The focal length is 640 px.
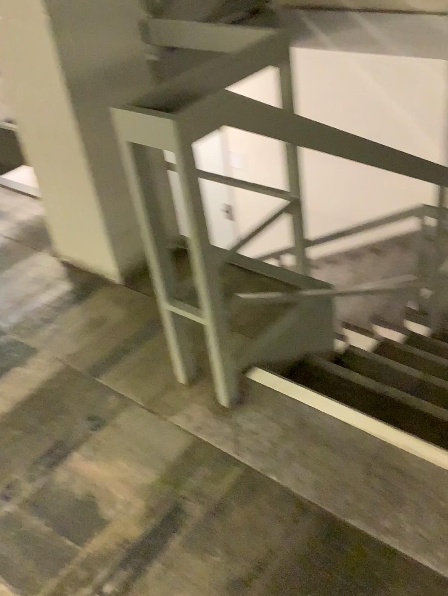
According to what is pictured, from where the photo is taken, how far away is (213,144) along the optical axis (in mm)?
2310

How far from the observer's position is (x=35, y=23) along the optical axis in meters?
2.02

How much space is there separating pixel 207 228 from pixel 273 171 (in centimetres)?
33

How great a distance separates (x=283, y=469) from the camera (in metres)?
1.71

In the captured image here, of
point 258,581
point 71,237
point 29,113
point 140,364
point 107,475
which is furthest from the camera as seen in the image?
point 71,237

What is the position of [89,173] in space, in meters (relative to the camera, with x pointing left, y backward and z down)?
(0.48, -2.31, -0.45)

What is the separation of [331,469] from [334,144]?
977 mm

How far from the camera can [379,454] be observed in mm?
1716

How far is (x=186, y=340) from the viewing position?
209 cm

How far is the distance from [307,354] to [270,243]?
1.52 feet

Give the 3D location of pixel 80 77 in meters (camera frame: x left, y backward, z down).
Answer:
(0.48, -2.12, -0.74)

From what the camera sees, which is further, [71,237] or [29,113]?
[71,237]

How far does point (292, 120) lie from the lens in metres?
1.80

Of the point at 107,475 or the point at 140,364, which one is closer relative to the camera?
the point at 107,475

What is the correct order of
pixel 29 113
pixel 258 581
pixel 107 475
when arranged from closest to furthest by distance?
pixel 258 581
pixel 107 475
pixel 29 113

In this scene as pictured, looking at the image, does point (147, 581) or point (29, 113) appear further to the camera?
point (29, 113)

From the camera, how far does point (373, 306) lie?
2729 mm

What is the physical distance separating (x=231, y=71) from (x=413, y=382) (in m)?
1.32

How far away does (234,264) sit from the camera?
2183 millimetres

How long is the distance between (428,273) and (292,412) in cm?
145

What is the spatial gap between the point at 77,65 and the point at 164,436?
1.23m

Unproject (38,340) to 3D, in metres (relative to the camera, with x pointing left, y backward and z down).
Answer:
(0.66, -2.31, 0.15)

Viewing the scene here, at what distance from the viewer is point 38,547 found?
1.62 m
